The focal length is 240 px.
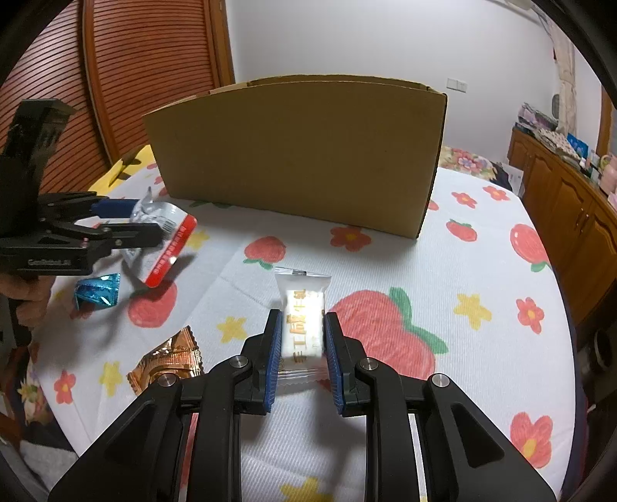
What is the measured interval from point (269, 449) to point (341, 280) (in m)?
0.12

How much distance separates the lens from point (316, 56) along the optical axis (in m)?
1.42

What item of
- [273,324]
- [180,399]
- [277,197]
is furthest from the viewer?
[277,197]

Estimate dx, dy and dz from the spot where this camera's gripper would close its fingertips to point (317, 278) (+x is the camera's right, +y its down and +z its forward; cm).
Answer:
(0.8, -2.4, 0.4)

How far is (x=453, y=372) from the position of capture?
0.344 ft

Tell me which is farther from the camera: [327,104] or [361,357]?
[327,104]

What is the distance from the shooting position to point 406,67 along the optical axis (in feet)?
4.15

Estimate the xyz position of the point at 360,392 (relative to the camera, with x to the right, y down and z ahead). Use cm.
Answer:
(1.9, 4.5, 6.8)

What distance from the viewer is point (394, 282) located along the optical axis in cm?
15.7

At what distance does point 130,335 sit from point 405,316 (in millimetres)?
193

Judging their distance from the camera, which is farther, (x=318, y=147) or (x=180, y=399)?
(x=318, y=147)

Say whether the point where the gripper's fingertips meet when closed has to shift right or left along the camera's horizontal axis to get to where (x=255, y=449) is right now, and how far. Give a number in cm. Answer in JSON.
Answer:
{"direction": "left", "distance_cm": 2.4}

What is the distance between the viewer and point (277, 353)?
9.5 centimetres

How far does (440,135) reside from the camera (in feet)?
0.39

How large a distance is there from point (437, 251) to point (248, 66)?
2.31 m

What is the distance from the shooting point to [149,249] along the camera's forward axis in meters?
0.16

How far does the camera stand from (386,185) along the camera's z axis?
0.16m

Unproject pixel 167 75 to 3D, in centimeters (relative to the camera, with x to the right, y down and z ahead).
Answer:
(-57.5, -76.5, 66.6)

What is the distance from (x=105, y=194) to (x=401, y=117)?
782 mm

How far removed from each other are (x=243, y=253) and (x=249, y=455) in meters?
0.15

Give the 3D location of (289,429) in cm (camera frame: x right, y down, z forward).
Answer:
(-0.6, 8.6, 9.5)

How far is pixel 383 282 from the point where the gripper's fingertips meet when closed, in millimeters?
65

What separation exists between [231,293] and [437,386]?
13.9 centimetres

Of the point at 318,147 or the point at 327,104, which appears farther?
the point at 318,147

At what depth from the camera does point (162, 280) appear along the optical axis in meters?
0.17

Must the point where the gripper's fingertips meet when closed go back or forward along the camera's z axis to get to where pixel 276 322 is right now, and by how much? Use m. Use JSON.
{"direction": "back", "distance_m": 0.023}

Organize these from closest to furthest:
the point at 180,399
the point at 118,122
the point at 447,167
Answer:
the point at 180,399, the point at 118,122, the point at 447,167
